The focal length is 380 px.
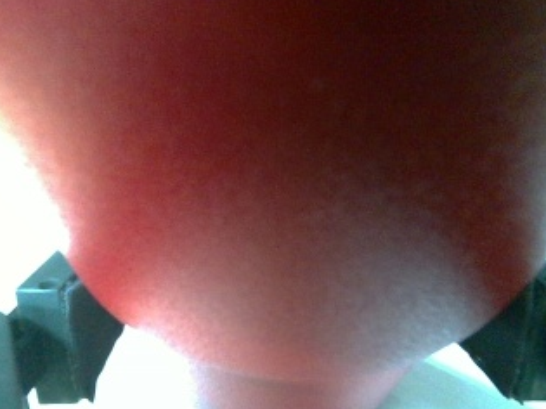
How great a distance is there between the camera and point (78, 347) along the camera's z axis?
67mm

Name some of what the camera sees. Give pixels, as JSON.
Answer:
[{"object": "cup", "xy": [293, 168]}]

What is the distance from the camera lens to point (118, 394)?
0.126 m

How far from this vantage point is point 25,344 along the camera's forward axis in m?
0.061

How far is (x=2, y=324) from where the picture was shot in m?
0.059

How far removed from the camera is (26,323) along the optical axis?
0.064 meters

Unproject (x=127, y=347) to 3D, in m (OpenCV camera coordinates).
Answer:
(-0.054, 0.053, 0.136)

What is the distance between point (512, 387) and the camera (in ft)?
0.238

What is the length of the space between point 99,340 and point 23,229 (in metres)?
0.140

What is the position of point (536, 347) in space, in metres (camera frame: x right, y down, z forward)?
(0.046, 0.025, 0.070)

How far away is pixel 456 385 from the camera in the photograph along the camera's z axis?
135mm

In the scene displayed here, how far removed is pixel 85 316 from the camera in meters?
0.069

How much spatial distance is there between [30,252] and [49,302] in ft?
0.432
